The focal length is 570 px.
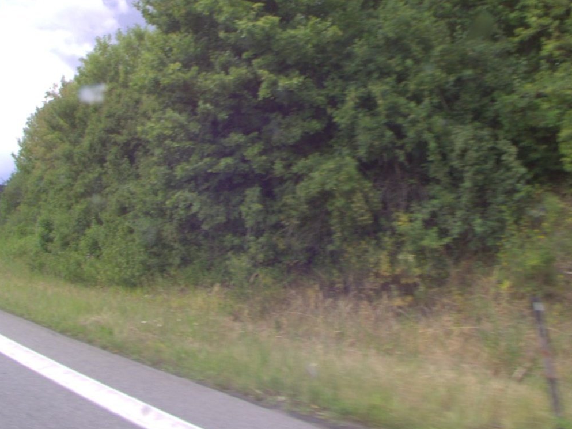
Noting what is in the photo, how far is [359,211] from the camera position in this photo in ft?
29.3

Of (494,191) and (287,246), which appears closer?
(494,191)

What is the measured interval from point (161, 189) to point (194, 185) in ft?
3.04

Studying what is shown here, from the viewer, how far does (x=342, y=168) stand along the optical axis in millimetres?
9690

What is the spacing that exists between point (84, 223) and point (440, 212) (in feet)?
35.6

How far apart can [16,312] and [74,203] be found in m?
9.37

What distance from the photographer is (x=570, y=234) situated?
8.33 metres

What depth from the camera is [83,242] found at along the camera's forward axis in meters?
14.7

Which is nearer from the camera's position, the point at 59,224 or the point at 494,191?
the point at 494,191

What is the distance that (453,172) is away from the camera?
9.61 m

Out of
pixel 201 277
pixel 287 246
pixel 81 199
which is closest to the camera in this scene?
pixel 287 246

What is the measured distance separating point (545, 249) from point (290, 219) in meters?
4.47

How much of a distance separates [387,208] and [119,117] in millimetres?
7881

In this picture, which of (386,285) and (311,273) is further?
(311,273)

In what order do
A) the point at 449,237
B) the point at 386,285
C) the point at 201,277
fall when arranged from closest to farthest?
the point at 386,285 → the point at 449,237 → the point at 201,277

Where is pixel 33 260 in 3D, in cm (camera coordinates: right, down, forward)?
(-798, 140, 1715)

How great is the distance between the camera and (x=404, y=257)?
855 cm

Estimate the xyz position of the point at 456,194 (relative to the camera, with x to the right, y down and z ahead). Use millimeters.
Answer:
(2627, -292, 9119)

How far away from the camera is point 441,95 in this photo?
9.80m

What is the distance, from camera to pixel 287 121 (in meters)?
10.8

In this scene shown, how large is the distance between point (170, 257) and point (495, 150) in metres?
6.66

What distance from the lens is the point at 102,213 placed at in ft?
49.0

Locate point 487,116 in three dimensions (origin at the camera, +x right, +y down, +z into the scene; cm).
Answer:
(334, -159, 989)
